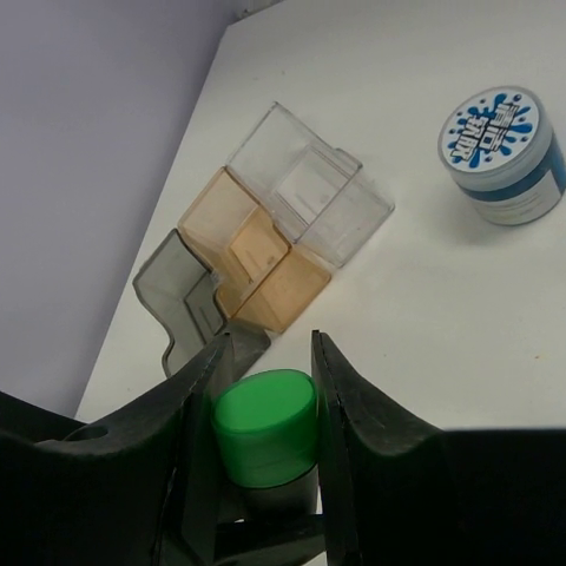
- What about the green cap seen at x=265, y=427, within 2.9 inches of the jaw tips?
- Yes
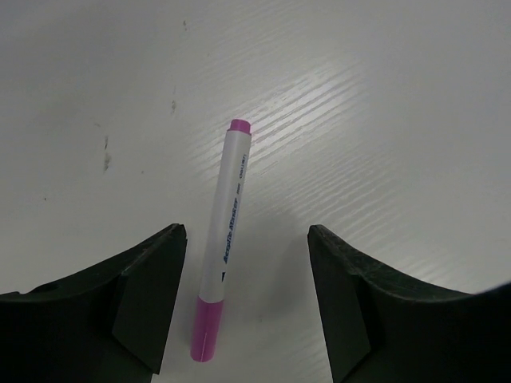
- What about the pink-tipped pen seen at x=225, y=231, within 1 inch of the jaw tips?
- Yes
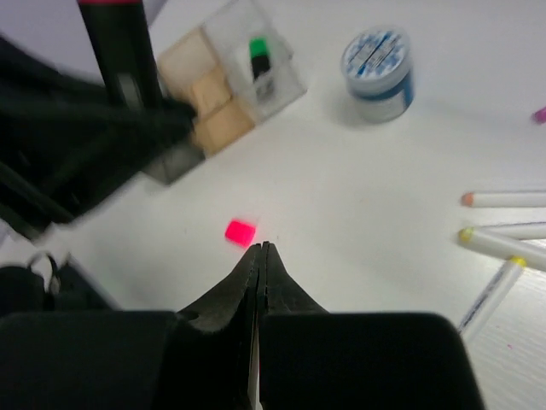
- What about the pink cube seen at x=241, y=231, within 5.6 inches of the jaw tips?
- No
